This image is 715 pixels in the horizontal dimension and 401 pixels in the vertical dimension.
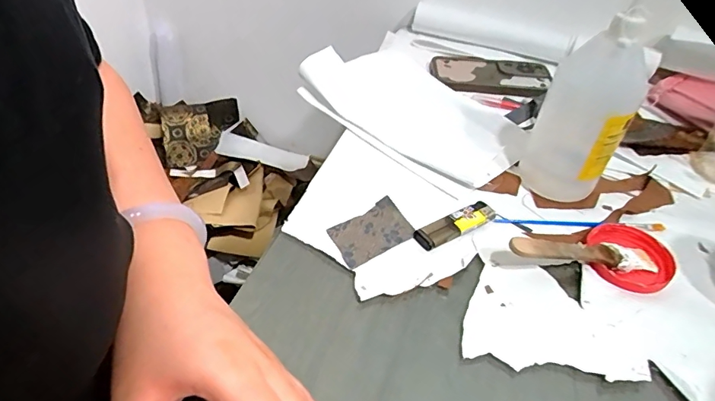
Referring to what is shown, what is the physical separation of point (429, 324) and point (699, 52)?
1.935 feet

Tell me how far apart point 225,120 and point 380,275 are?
0.765m

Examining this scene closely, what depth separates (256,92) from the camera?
102.0 centimetres

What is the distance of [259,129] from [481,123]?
601mm

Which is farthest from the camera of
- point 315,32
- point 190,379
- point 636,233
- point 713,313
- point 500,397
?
point 315,32

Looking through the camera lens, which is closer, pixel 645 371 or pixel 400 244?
pixel 645 371

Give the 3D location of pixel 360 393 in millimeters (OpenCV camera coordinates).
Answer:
(2, 126, 306)

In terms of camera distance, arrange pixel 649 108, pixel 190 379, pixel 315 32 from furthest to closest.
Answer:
pixel 315 32 > pixel 649 108 > pixel 190 379

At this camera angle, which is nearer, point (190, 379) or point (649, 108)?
point (190, 379)

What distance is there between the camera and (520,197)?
464mm

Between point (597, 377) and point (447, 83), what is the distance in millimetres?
390

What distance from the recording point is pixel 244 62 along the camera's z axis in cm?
101.2

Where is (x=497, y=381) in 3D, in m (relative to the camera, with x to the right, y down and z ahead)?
(0.095, 0.123, 0.319)

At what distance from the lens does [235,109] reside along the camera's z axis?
40.09 inches

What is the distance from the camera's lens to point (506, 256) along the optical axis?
39.2 centimetres

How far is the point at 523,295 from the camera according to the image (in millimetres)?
370

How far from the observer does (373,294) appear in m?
0.358

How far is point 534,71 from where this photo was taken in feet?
2.095

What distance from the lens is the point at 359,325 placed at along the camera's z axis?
345mm

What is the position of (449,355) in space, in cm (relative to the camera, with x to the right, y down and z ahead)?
(6.4, 10.8, 32.9)

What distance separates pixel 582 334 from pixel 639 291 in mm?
76

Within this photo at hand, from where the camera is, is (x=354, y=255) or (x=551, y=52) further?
(x=551, y=52)

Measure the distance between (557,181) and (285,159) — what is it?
661 mm
